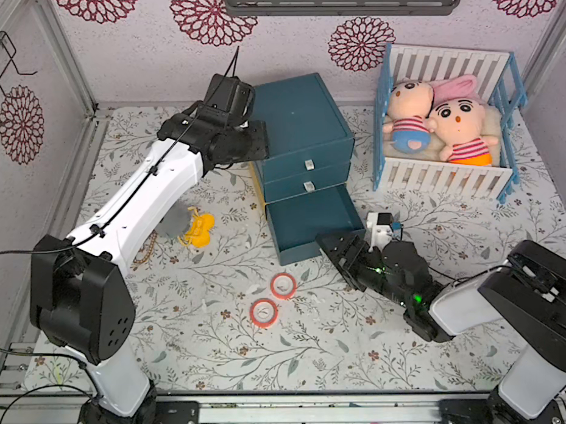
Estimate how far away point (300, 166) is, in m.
0.872
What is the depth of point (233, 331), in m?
0.862
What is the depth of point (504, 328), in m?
0.862
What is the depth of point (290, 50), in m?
1.167
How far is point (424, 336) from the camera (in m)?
0.708
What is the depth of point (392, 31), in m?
1.129
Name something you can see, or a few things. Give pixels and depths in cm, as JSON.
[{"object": "teal drawer cabinet", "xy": [302, 184], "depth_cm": 94.0}, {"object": "yellow flower toy", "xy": [199, 235], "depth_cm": 98.9}, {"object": "plush doll striped shirt", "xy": [459, 123], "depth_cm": 99.8}, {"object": "grey plush keychain", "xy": [176, 223], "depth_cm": 94.5}, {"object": "plush doll blue outfit", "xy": [410, 102], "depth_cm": 104.6}, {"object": "white blue toy crib", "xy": [497, 73], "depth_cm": 109.0}]
